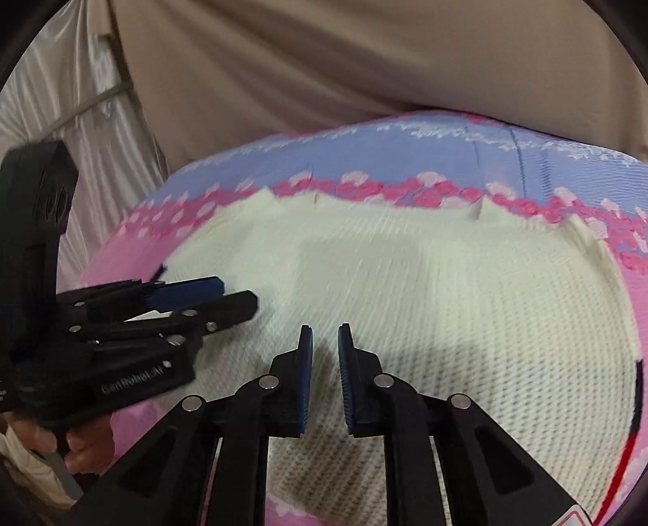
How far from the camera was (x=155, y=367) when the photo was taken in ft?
0.28

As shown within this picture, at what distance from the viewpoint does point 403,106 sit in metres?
0.40

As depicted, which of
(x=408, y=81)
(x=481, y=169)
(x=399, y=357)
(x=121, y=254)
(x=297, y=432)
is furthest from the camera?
(x=121, y=254)

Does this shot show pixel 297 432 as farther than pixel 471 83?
No

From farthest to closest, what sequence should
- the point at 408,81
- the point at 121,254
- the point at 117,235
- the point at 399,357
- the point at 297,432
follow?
the point at 117,235 → the point at 121,254 → the point at 408,81 → the point at 399,357 → the point at 297,432

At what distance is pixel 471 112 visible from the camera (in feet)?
1.09

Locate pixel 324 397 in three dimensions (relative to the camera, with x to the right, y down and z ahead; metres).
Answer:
(-0.001, 0.065, 0.116)

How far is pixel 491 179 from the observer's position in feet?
0.77

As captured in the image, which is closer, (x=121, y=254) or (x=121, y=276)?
(x=121, y=276)

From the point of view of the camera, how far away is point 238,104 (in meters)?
0.47

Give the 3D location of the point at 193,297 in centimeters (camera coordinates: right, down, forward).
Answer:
(-8.9, 1.8, 15.1)

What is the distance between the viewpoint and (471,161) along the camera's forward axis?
26.1cm

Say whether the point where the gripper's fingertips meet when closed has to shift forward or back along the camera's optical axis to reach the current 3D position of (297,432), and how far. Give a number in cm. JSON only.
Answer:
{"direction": "back", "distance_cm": 6.3}

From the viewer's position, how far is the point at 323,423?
10.8 cm

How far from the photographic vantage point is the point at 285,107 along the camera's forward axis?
0.47m

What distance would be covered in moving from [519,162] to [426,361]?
0.987ft

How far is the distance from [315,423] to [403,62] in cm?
47.9

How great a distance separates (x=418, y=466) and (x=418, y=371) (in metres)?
0.07

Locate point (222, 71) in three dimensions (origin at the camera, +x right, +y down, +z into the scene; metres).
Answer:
(-0.236, -0.452, 0.397)

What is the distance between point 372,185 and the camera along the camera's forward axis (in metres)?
0.29

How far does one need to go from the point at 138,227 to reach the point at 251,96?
401 mm

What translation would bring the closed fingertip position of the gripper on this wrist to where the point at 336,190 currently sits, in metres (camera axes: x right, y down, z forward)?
(0.011, -0.136, 0.171)

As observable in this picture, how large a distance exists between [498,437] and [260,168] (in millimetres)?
448

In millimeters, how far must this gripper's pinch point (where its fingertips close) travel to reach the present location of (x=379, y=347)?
29

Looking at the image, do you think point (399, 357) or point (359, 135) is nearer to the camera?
point (399, 357)

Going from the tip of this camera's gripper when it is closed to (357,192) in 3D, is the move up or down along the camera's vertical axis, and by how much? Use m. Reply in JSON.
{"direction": "up", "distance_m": 0.130}
